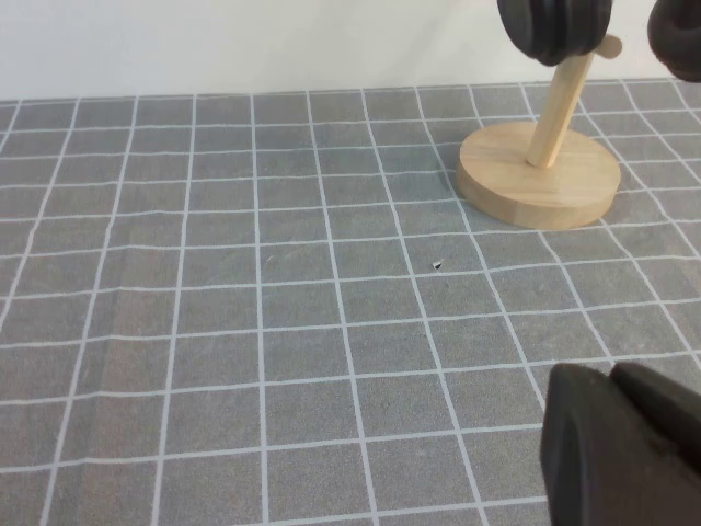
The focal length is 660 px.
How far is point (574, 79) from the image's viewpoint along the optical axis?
18.10 inches

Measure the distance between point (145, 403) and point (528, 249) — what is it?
273 millimetres

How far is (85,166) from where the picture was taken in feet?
1.829

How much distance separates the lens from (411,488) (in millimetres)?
329

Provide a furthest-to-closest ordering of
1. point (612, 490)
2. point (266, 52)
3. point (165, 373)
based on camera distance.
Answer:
1. point (266, 52)
2. point (165, 373)
3. point (612, 490)

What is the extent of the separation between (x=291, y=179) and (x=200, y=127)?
0.121 metres

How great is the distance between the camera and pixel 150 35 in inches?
23.59

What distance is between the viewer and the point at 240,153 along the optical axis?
22.42 inches

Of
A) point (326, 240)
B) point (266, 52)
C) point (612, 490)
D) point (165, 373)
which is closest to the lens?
point (612, 490)

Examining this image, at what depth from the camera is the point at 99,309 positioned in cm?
42.8

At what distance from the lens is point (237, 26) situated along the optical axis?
1.966 feet

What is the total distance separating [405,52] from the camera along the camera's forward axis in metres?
0.628

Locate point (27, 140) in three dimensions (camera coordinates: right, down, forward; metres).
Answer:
(-0.285, -0.113, 0.589)

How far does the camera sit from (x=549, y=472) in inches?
4.51

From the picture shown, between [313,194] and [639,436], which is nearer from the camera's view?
[639,436]

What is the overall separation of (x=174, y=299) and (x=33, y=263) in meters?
0.111

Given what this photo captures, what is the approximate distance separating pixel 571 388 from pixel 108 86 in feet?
2.019

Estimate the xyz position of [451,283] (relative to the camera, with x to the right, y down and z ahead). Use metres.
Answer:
(0.066, 0.009, 0.442)

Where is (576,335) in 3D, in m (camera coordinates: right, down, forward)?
(0.136, 0.040, 0.406)

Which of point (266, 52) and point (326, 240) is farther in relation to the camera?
point (266, 52)

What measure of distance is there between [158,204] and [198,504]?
10.37 inches

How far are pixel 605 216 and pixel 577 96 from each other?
9.0 centimetres
